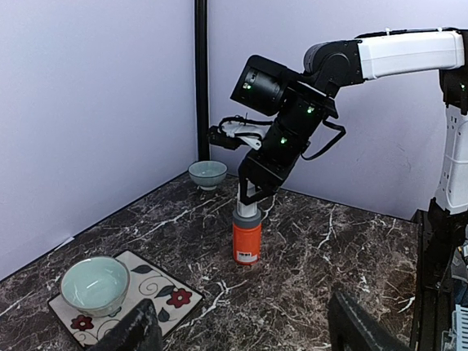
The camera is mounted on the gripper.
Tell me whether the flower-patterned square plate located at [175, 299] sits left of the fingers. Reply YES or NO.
YES

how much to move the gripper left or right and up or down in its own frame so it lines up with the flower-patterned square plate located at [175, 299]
11.2 centimetres to the left; 29.3 centimetres down

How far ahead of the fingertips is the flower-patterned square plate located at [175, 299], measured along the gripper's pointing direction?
23.4 centimetres

